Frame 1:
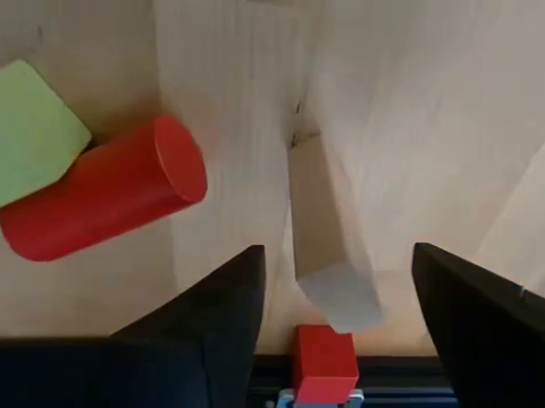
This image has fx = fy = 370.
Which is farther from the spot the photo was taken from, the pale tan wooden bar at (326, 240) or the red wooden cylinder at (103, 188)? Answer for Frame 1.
the red wooden cylinder

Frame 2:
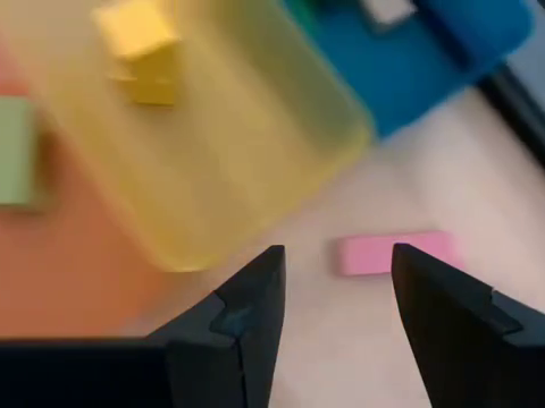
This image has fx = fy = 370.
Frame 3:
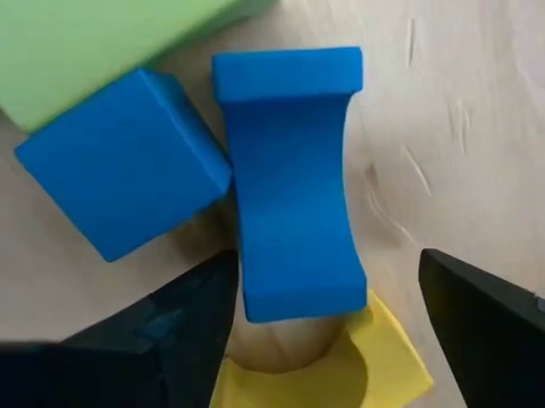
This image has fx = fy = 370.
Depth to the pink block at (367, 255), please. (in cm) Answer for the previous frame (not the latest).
23.0 centimeters

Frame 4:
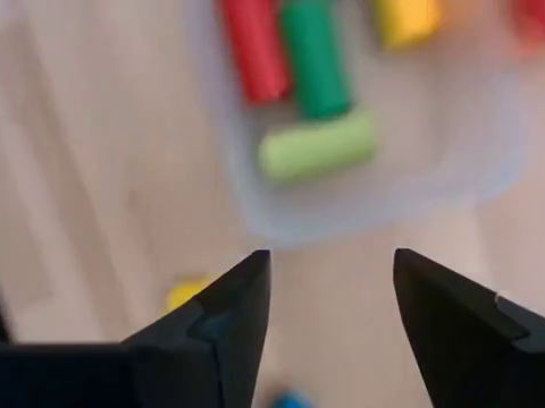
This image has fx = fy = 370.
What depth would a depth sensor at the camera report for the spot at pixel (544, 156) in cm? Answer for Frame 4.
20.3 centimeters

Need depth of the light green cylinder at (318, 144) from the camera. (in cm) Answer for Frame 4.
19.4 centimeters

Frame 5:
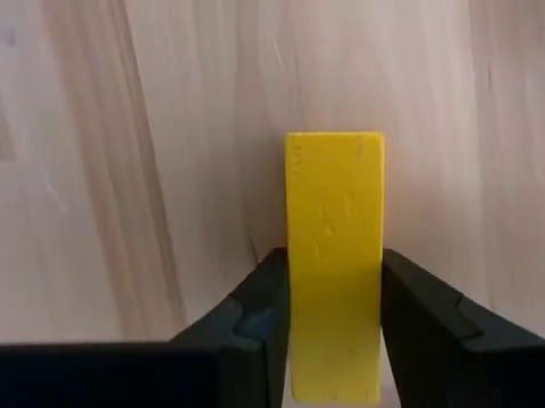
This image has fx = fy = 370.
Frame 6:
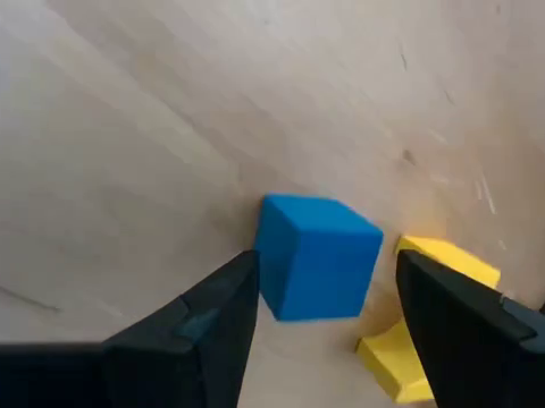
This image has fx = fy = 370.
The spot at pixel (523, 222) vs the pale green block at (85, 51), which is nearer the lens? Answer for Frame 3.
the pale green block at (85, 51)

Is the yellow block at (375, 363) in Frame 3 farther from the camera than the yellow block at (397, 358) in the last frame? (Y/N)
N

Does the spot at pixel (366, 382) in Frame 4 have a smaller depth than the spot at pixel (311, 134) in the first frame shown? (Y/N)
N

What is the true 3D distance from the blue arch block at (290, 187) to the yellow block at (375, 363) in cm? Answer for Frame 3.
5.3 centimeters

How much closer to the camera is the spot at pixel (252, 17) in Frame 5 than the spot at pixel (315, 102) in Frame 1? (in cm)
2.7 centimeters

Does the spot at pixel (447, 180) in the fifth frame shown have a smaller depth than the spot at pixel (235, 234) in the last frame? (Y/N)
Y

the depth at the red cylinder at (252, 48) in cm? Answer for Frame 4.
19.1 centimeters

